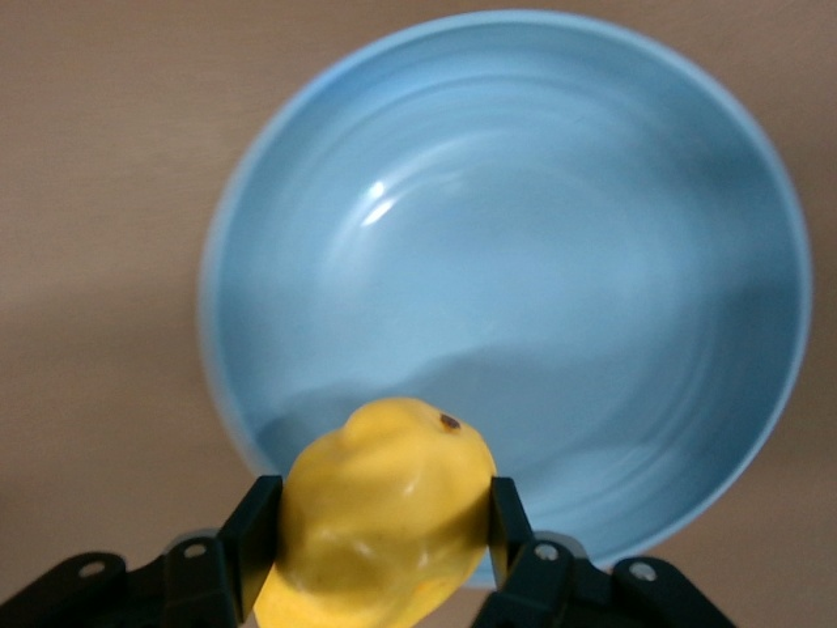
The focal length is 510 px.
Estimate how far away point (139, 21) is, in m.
0.173
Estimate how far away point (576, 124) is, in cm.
16.6
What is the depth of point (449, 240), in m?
0.182
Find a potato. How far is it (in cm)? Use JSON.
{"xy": [379, 517], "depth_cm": 12.9}
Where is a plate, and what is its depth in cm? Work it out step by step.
Pixel: (549, 262)
Edge pixels: (227, 193), (804, 347)
Apparent size = √((804 − 227)² + (347 − 193)²) = 597 px
Real size ≈ 19.5 cm
Distance = focal length × real size ÷ apparent size = 510 × 19.5 ÷ 597 = 16.7 cm
